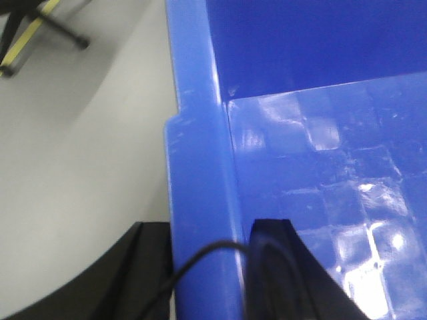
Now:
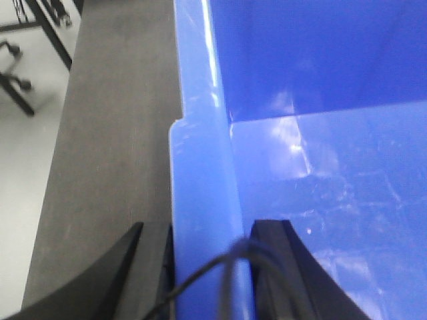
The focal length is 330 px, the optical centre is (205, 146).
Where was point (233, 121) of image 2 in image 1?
[232, 97]
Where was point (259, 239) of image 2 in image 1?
on the gripper
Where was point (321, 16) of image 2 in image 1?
out of view
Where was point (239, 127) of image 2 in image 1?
[239, 103]
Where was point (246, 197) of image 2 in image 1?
[248, 182]
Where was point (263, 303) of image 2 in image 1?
on the gripper
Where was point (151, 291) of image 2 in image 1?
on the gripper
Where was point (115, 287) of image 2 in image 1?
on the gripper
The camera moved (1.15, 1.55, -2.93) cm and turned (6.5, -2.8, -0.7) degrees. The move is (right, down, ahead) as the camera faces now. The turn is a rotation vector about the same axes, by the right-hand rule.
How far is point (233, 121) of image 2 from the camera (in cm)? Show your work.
In image 1: (232, 97)
Lens distortion: small
Without the rotation = (232, 97) rotated by (-6.5, 2.8, 0.7) degrees = (248, 135)
Shift in x = 248 − 233 = 15 px
Pixels from centre = 248 − 205 = 43 px
Depth = (focal length × move right − pixels from centre × move ahead) / shift = (330 × 1.15 − 43 × (-2.93)) / 15 = (379.5 − (-125.99)) / 15 = 505.49 / 15 = 33.7 cm
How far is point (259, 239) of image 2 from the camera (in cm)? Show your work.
In image 1: it moves with the camera, so can't triangulate
Depth ≈ 9.7 cm
